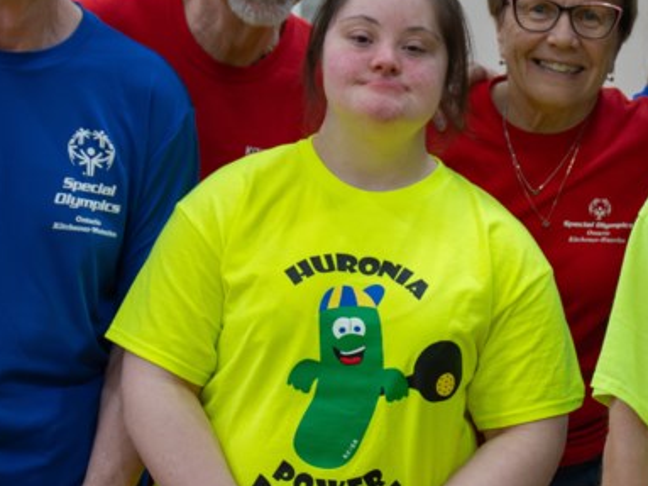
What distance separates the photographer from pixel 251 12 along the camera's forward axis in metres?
3.01

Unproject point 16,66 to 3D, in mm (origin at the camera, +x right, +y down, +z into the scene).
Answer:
(-510, -295, 2552)

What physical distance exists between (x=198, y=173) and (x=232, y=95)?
1.21 ft

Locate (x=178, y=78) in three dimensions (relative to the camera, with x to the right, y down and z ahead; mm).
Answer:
(-261, -298, 2739)

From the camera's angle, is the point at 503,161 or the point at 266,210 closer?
the point at 266,210

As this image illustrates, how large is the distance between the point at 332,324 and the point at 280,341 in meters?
0.08

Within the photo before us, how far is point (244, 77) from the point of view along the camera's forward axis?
3084 millimetres

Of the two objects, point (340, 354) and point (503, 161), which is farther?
point (503, 161)

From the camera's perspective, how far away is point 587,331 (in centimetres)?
277

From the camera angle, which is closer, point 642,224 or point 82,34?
point 642,224

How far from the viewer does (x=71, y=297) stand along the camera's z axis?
2.53m

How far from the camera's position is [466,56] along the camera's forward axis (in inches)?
101

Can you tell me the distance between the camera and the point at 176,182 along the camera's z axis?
263 cm

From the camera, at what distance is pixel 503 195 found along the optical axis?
284cm

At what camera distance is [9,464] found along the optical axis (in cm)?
252

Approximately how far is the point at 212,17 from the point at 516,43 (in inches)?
25.9

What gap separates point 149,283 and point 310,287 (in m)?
0.27

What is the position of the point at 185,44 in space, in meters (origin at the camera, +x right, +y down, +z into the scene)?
(-0.28, -0.41, 3.10)

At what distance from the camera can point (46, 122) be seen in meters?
2.53

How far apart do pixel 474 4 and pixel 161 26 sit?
6544 millimetres

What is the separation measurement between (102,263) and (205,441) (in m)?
0.41
